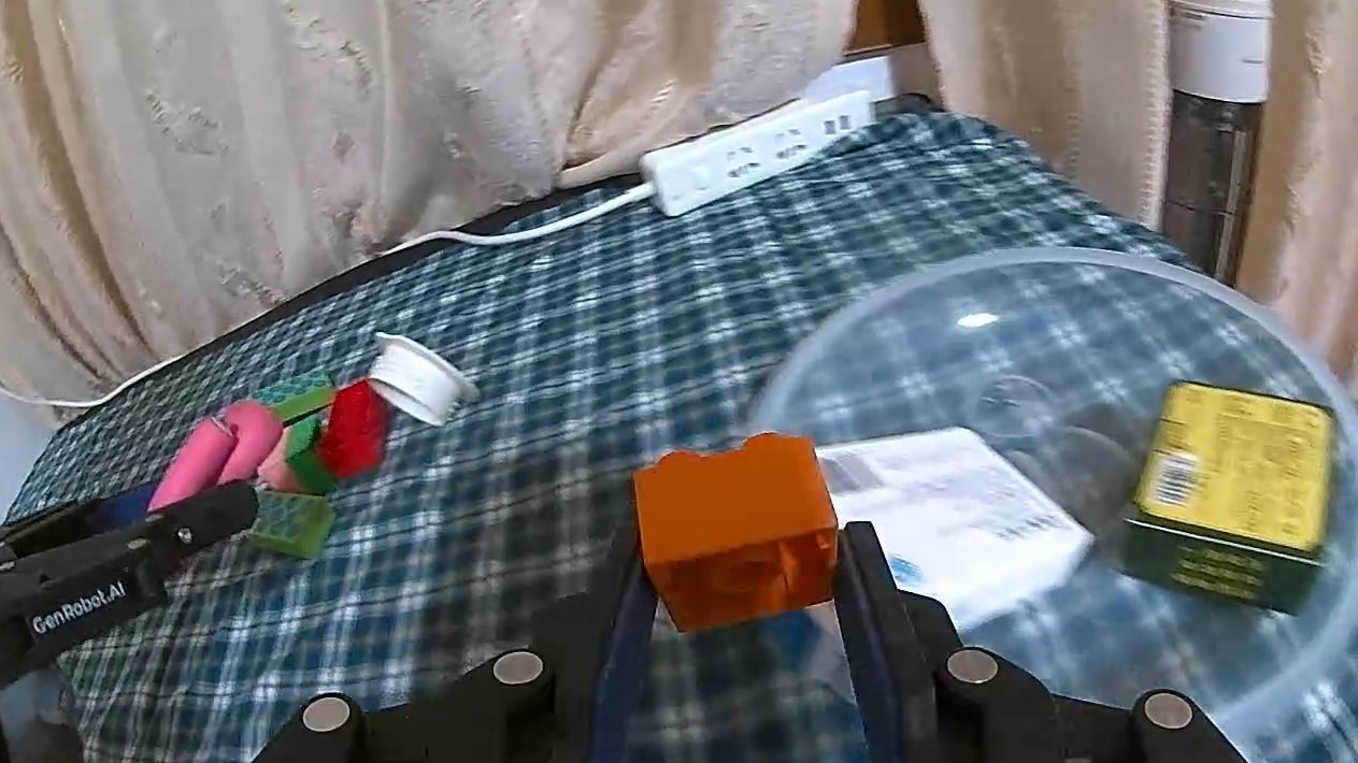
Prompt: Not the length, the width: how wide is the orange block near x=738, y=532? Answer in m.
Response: 0.031 m

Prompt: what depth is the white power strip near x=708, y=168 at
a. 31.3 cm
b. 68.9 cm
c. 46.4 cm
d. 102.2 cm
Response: c. 46.4 cm

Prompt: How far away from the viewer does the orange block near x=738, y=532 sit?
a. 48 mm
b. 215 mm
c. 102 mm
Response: c. 102 mm

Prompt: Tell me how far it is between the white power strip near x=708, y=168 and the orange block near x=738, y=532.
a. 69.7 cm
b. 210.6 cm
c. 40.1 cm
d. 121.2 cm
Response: c. 40.1 cm

